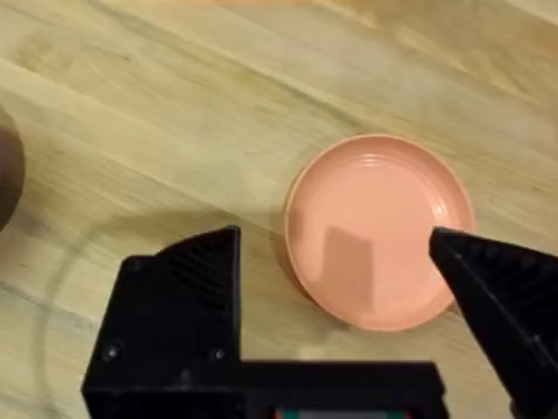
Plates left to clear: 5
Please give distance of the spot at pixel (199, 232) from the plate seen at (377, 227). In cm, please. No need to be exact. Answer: About 17cm.
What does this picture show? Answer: A round pink plate sits on a wooden surface, with the black fingers of a gripper in the foreground.
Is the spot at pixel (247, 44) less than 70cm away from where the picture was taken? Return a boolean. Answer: True
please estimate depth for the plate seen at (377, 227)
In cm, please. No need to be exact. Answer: About 41cm.
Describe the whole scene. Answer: The camera looks down at a light wooden surface with a round pink plate on it. A black gripper reaches in from the bottom, with a finger on either side, and its shadow falls across part of the plate. Part of a dark rounded object shows at the left edge.
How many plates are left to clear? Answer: There are 5 plates left to clear.
